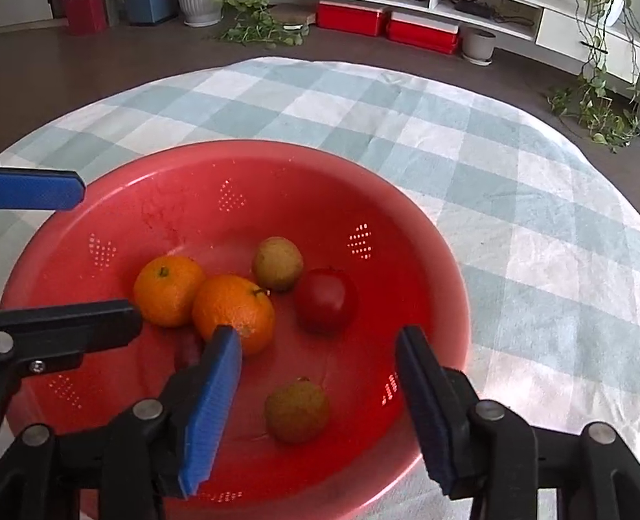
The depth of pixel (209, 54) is 1.628m.
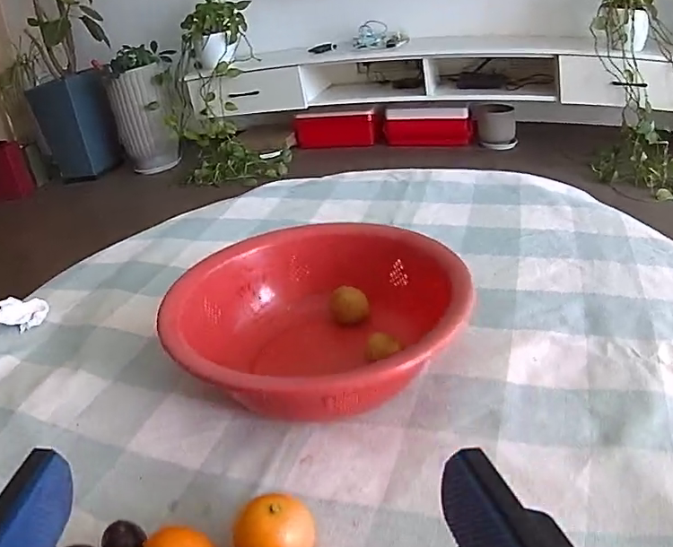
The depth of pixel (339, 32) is 2.232m.
